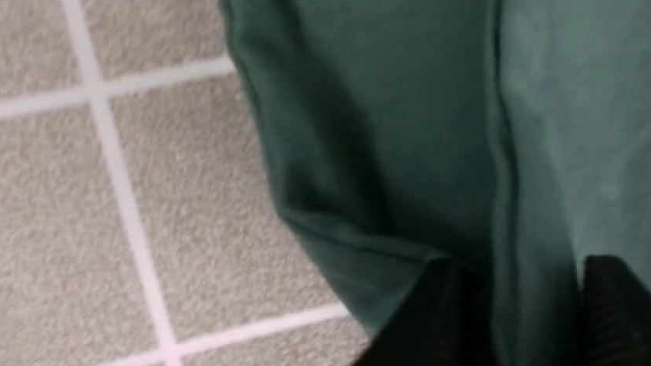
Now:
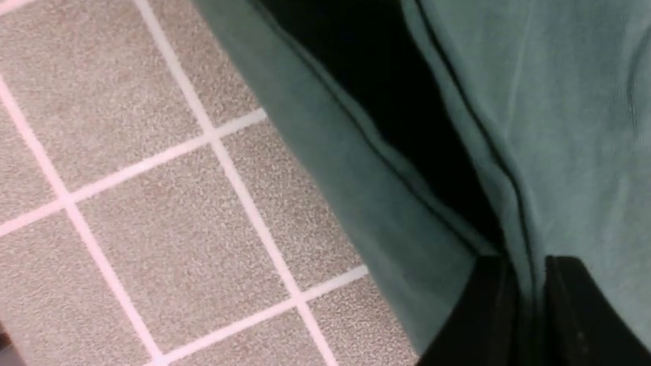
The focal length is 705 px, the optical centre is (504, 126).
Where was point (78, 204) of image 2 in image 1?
[111, 100]
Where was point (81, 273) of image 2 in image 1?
[89, 201]
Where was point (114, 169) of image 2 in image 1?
[177, 62]
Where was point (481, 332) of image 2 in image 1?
on the gripper
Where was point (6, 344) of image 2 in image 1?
out of view
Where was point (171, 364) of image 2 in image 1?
[187, 357]
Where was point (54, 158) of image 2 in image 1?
[93, 26]
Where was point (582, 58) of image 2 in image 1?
out of view
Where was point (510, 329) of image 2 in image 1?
on the gripper
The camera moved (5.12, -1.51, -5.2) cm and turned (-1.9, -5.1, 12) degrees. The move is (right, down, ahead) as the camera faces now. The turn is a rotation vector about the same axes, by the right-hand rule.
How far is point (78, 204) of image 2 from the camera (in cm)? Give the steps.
Match in image 1: (111, 100)
Lens distortion: small
With the camera's turn undone = (111, 100) rotated by (1.9, 5.1, -12) degrees = (190, 151)
Disparity in x = 190 − 78 = 112 px
Pixels from centre = 190 − 504 = -314 px
Depth = (focal length × move right − pixels from centre × move ahead) / disparity = (705 × 5.12 − (-314) × (-5.2)) / 112 = (3609.6 − 1632.8) / 112 = 1976.8 / 112 = 17.6 cm
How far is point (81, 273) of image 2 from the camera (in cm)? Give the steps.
Match in image 1: (89, 201)
Lens distortion: small
With the camera's turn undone = (89, 201) rotated by (1.9, 5.1, -12) degrees = (191, 249)
Disparity in x = 191 − 81 = 110 px
Pixels from centre = 191 − 504 = -313 px
Depth = (focal length × move right − pixels from centre × move ahead) / disparity = (705 × 5.12 − (-313) × (-5.2)) / 110 = (3609.6 − 1627.6) / 110 = 1982 / 110 = 18.0 cm
